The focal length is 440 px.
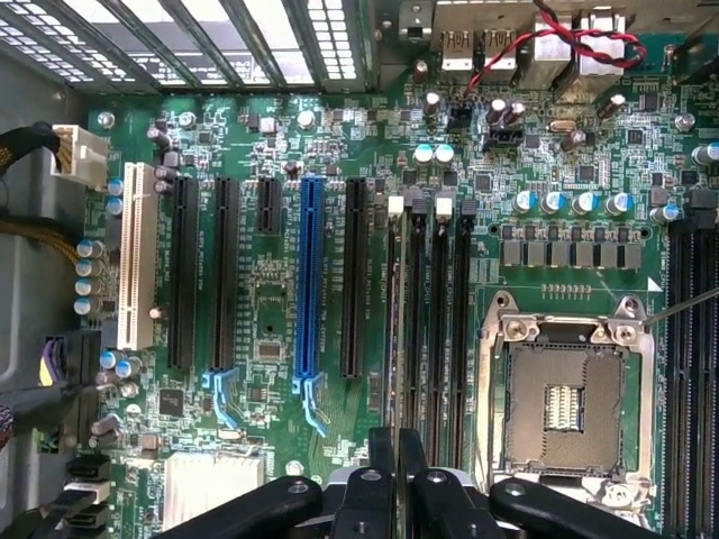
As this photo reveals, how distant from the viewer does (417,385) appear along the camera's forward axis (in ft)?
0.661

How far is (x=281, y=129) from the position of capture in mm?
211

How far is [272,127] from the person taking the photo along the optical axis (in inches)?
8.28

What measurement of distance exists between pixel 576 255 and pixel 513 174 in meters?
0.046

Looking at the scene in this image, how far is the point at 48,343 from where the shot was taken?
18.9cm

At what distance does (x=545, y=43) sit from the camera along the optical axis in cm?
17.3

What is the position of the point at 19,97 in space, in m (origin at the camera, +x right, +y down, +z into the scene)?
(-0.146, -0.077, 0.188)

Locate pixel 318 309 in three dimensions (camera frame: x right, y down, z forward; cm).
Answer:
(-1.8, 1.6, 20.4)

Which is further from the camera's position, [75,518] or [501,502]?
[75,518]

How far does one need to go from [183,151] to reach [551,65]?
169 millimetres

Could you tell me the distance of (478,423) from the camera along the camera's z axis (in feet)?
0.657

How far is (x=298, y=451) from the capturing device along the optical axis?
208 mm

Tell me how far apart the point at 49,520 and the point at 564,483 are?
227mm

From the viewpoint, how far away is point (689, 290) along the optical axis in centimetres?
19.1

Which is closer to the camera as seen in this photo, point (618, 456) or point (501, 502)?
point (501, 502)

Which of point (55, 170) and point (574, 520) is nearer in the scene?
point (574, 520)

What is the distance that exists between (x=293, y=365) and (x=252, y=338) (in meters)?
0.024

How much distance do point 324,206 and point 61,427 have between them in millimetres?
151

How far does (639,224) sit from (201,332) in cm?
20.8

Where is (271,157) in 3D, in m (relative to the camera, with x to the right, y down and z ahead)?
(-0.042, -0.056, 0.211)

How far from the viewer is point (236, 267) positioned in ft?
0.688
